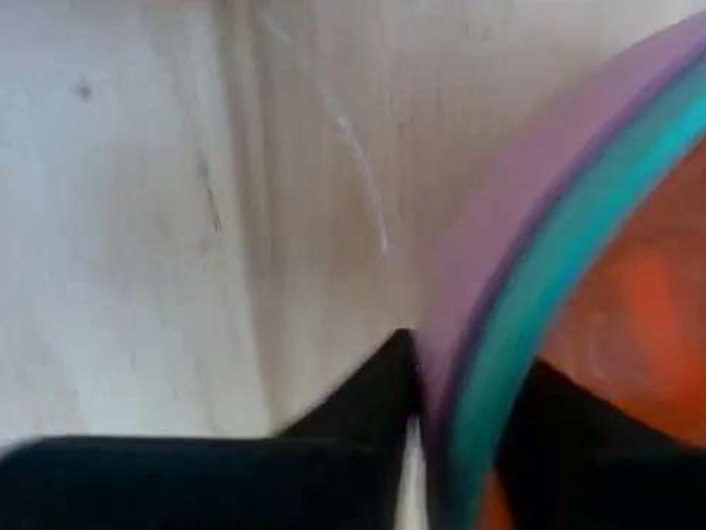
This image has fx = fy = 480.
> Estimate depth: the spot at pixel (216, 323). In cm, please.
Its depth is about 17.1 centimetres.
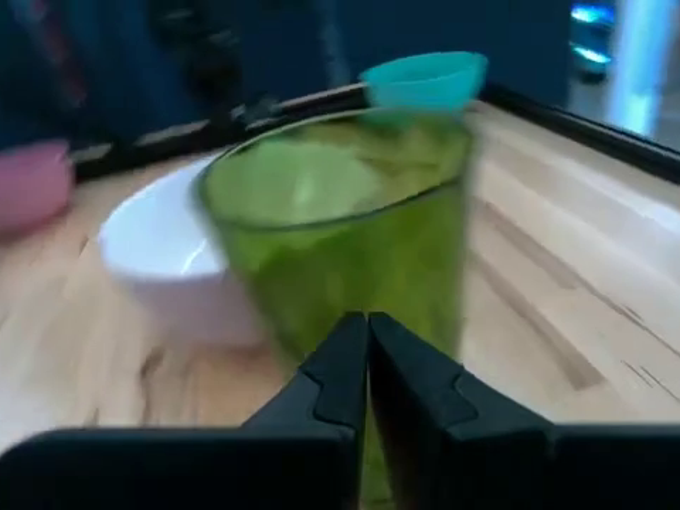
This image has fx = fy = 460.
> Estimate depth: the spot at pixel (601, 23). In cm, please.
Its depth is about 216.8 centimetres.
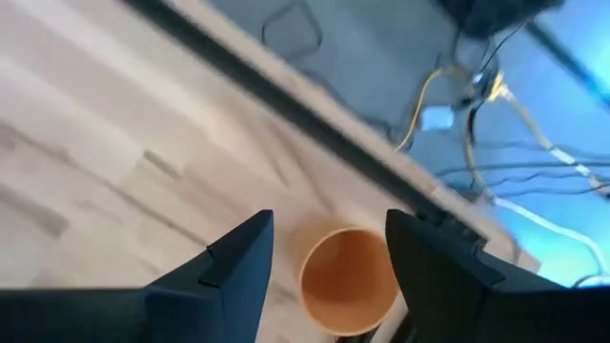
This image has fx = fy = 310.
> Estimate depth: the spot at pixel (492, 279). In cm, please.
Its depth is about 6.2 centimetres.
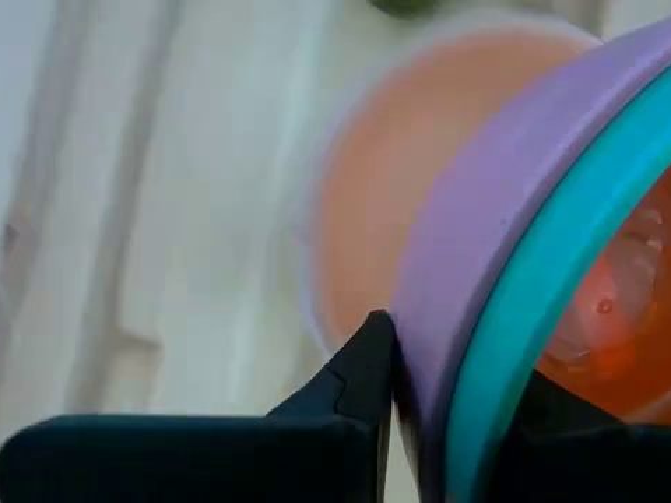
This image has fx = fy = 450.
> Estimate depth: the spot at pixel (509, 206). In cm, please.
Its depth is about 6.3 centimetres.
